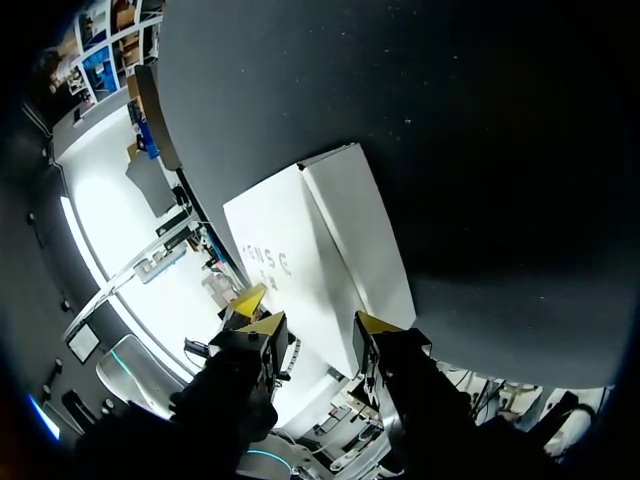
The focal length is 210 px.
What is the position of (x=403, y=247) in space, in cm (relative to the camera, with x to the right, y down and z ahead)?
(5.0, 0.4, 12.4)

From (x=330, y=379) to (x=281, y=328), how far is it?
17.379 ft

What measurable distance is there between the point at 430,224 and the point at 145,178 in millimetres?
3310

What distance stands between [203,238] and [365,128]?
1666mm

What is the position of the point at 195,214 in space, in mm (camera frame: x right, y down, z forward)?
(-821, -168, 1183)

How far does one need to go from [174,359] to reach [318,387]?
10.491ft

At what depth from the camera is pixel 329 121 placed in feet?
0.356

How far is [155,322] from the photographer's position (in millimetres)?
2370

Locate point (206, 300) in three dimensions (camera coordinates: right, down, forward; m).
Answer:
(-1.891, 0.979, 2.974)

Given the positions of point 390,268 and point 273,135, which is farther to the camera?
point 273,135

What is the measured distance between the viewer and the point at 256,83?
0.126 metres

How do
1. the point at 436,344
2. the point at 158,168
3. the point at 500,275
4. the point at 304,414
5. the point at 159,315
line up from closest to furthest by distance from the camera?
1. the point at 500,275
2. the point at 436,344
3. the point at 158,168
4. the point at 159,315
5. the point at 304,414

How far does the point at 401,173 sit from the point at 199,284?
3.522m

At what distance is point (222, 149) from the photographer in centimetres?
24.5

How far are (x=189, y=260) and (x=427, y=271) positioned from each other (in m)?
3.421

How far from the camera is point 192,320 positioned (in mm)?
2800

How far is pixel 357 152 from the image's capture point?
0.338 ft

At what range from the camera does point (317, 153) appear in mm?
131

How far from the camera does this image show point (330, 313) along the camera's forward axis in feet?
0.365

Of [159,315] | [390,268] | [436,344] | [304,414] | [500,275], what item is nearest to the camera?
[500,275]

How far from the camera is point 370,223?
11.0cm

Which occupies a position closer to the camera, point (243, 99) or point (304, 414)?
point (243, 99)
